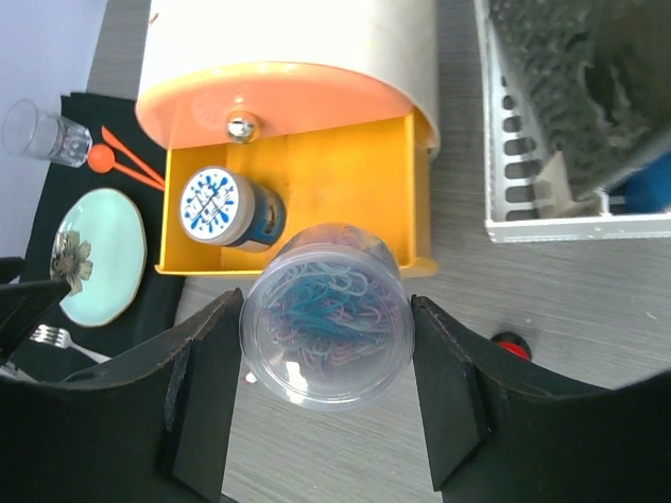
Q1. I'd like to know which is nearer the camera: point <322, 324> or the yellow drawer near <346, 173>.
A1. point <322, 324>

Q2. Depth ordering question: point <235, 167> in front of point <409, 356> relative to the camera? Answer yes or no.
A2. No

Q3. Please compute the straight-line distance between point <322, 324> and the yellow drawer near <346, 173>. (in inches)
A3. 9.6

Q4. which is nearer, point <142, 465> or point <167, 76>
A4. point <142, 465>

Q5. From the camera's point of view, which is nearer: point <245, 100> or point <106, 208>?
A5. point <245, 100>

